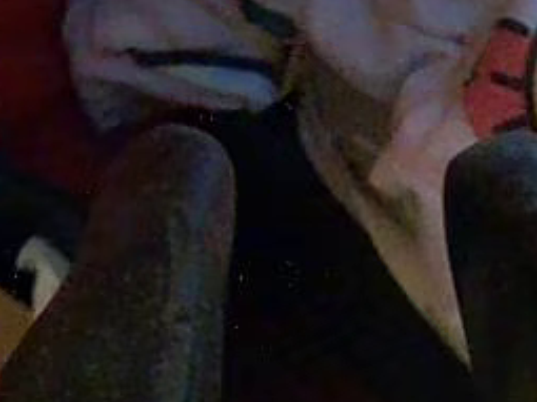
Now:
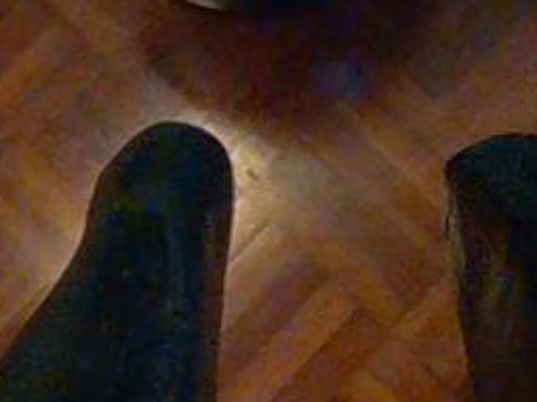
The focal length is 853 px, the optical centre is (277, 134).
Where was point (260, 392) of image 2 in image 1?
out of view
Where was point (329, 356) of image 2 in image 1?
out of view
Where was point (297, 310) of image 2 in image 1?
out of view
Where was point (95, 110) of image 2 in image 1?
out of view
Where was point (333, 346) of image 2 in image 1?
out of view
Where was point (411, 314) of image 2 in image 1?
out of view
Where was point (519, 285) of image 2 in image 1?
on the gripper
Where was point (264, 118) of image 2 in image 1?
out of view
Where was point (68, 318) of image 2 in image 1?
on the gripper
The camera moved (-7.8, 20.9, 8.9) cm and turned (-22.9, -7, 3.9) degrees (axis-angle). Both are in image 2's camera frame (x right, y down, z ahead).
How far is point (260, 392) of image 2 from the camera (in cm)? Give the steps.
Match in image 1: out of view, so can't triangulate
Estimated depth ≈ 48.7 cm
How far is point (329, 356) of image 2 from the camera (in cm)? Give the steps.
Match in image 1: out of view, so can't triangulate
Estimated depth ≈ 48.7 cm
